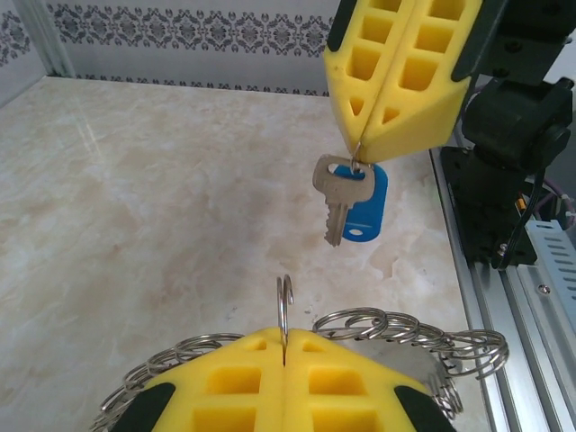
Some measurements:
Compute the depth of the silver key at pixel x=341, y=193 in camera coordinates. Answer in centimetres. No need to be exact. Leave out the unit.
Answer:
14
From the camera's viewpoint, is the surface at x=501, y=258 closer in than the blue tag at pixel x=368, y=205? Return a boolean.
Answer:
False
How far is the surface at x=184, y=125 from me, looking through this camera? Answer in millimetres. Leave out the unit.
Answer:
557
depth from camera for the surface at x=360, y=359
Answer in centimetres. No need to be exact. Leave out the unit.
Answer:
7
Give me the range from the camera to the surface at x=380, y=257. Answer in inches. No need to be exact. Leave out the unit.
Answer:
15
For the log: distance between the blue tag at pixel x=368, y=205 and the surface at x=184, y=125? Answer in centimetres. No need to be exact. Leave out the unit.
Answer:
47
